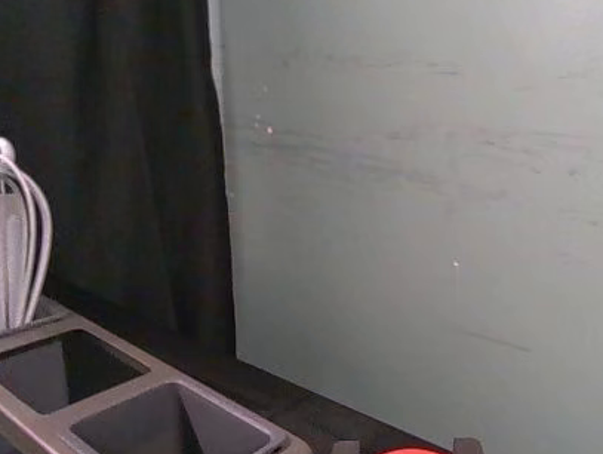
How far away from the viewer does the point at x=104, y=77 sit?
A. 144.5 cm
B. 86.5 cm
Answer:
B
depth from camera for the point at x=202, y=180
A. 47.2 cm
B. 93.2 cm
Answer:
B
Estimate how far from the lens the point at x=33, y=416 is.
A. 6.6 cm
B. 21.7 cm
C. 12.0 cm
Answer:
B
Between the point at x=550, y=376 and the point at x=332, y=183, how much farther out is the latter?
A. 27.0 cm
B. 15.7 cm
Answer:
B
